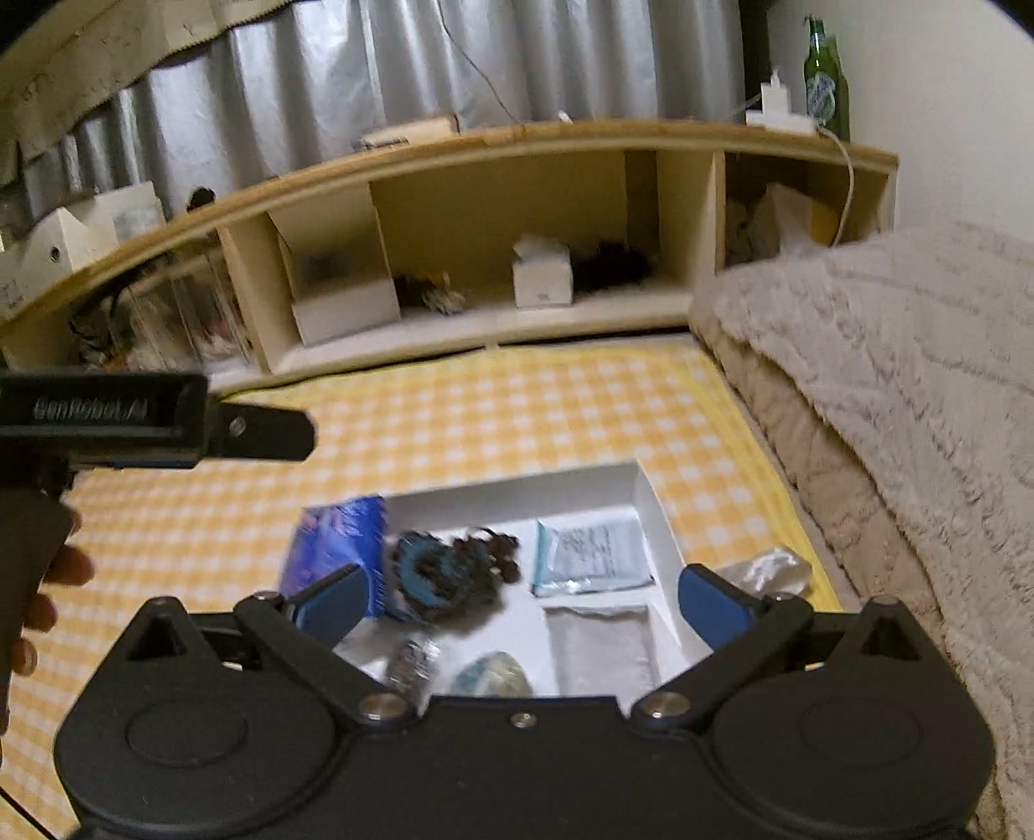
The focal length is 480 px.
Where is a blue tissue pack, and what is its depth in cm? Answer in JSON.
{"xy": [338, 539], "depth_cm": 36.3}
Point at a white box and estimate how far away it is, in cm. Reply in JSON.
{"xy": [653, 501], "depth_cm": 39.2}
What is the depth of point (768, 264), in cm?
50.5
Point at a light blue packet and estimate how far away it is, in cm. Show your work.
Location: (590, 549)
Edge pixels: (534, 561), (644, 547)
Span in the image = √((644 - 534)² + (561 - 547)²) = 111 px
True span ≈ 9.6 cm
Depth = focal length · true span / span in the image = 480 · 9.6 / 111 = 41.5 cm
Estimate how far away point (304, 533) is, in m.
0.38
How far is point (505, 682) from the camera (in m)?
0.27
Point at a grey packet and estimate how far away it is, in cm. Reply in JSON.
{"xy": [601, 645], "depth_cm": 31.6}
